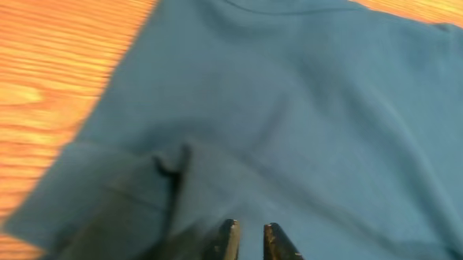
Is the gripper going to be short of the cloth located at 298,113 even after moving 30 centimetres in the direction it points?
No

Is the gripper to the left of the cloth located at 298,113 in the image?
Yes

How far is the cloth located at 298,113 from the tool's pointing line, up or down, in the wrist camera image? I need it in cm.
up by 0.3

